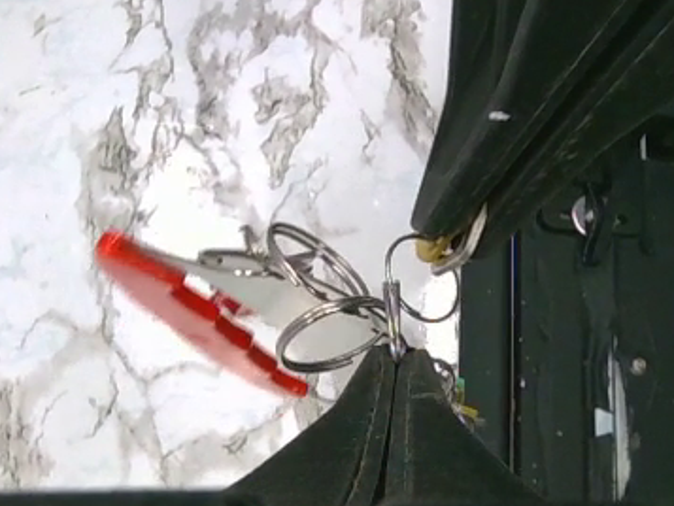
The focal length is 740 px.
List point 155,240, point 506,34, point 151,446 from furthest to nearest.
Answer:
point 155,240, point 151,446, point 506,34

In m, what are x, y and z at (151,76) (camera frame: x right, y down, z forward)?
(-0.107, -0.104, 0.455)

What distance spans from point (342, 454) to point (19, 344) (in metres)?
0.362

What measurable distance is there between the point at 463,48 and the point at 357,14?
1.160 ft

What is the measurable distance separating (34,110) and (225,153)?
107 millimetres

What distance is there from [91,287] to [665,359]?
0.341 meters

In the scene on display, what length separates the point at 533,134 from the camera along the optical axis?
0.121 metres

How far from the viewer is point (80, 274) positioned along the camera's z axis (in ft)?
1.387

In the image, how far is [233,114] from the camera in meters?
0.454

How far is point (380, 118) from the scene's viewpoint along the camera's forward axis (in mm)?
462

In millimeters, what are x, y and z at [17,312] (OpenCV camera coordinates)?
(-168, 32, 415)

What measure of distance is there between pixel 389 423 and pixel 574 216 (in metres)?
0.380

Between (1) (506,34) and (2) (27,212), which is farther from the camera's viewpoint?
(2) (27,212)

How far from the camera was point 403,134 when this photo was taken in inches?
18.16

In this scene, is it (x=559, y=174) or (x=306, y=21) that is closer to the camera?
(x=559, y=174)

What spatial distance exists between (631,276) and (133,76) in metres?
0.327

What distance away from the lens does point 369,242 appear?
442 mm

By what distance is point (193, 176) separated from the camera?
44.2 cm

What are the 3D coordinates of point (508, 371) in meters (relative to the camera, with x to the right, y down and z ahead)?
(0.103, 0.071, 0.434)

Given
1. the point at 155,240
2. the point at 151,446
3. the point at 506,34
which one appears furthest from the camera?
the point at 155,240

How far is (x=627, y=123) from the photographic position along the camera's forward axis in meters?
0.116

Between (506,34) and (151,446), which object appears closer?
(506,34)

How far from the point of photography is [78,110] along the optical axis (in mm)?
445
